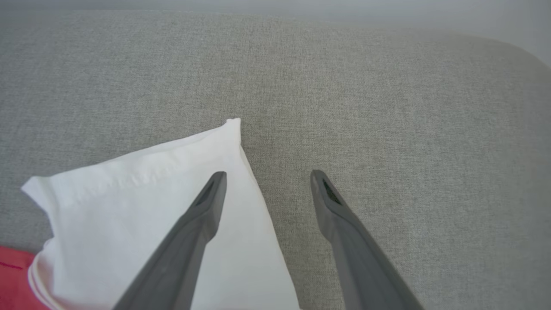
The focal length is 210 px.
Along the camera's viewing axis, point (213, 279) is 13.3 centimeters out.
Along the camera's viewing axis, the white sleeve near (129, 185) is 13.8 centimeters out.
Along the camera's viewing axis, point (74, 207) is 13.3 centimeters out.
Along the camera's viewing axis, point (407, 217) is 14.1 centimeters out.
